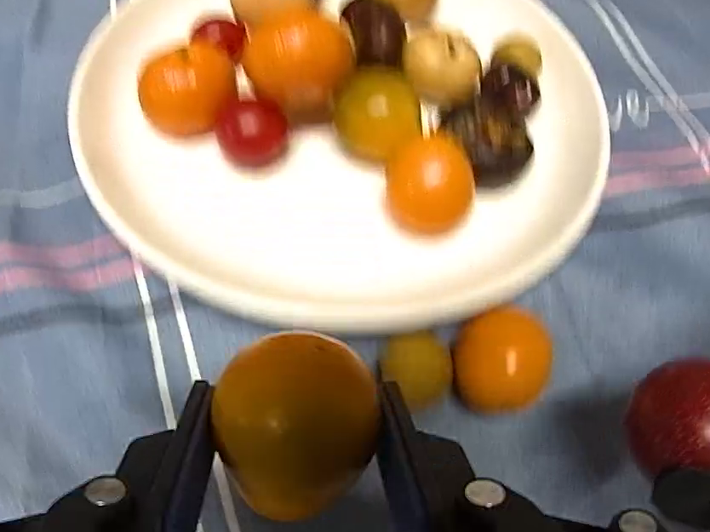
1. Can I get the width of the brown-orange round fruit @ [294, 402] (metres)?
0.036
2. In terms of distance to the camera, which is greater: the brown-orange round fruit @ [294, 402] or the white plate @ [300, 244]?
white plate
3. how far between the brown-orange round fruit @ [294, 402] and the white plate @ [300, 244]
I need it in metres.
0.119
